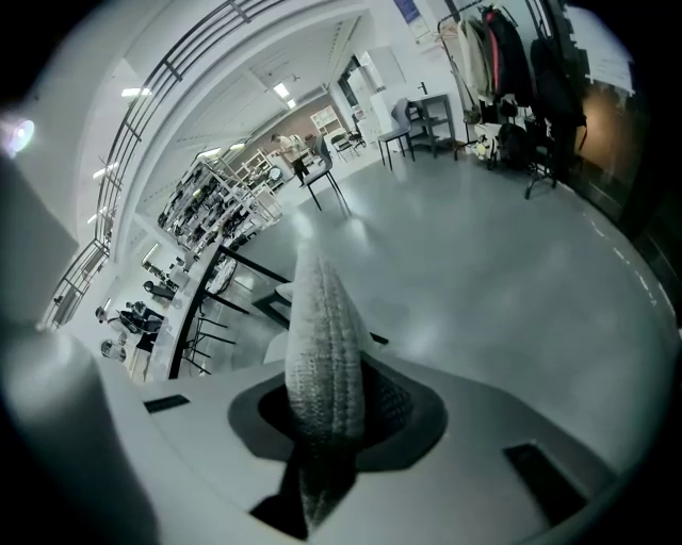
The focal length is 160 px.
Operator: Tell me the distance between the camera and the surface at column 252, row 229. [centimetres] Just the number.
Robot: 297
Operator: depth of the surface at column 309, row 235
[centimetres] Just the number.
Robot: 177
Operator: Say the depth of the surface at column 384, row 259. [centimetres] Just the number.
Robot: 109
